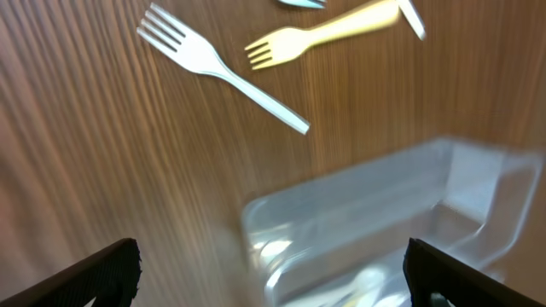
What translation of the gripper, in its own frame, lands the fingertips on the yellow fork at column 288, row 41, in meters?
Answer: Right by 0.013 meters; up by 0.055 meters; forward by 0.180 meters
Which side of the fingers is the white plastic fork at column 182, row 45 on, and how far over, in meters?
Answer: Left by 0.067 meters
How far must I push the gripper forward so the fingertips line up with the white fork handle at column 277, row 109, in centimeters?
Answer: 17.7 centimeters
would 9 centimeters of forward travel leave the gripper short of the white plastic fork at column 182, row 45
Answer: Yes
